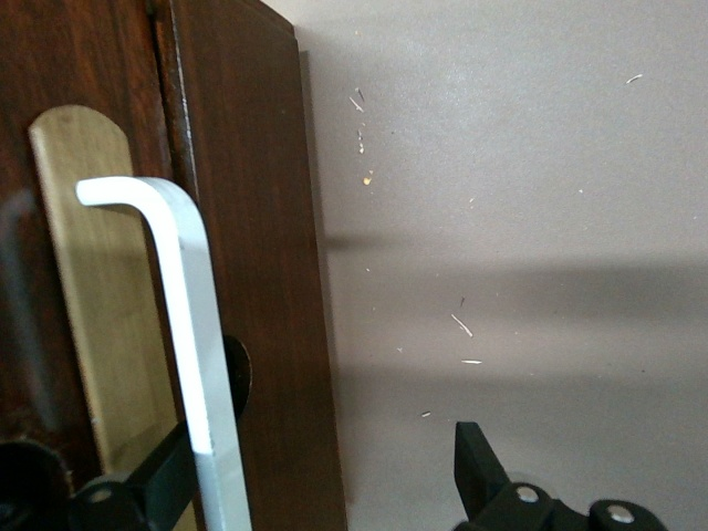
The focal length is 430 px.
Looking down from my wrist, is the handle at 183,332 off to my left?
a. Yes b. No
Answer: a.
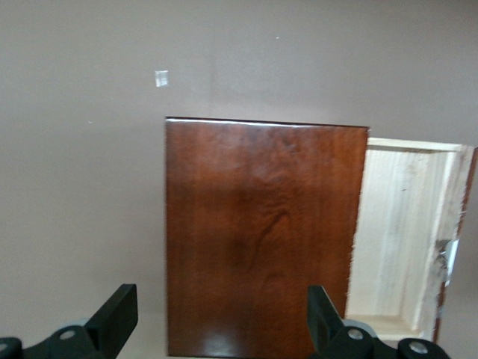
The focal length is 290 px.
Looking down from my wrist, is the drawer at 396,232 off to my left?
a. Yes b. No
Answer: b.
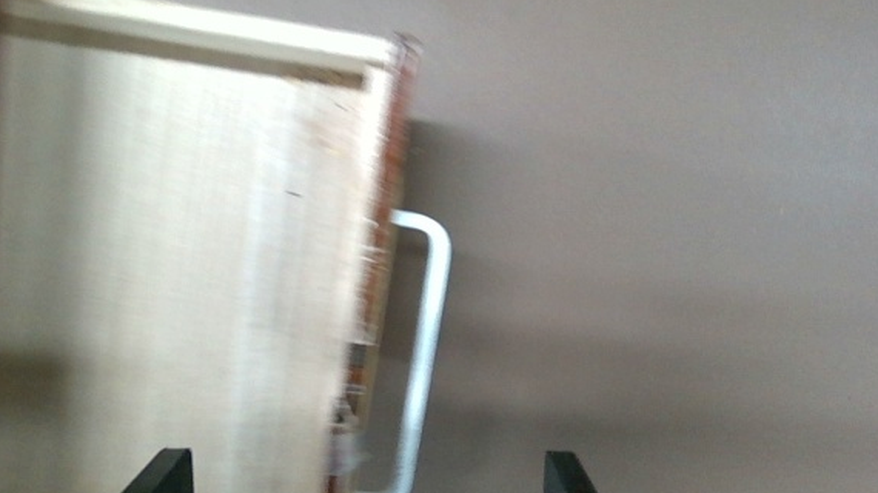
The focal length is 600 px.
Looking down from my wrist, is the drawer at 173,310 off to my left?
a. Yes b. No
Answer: a.
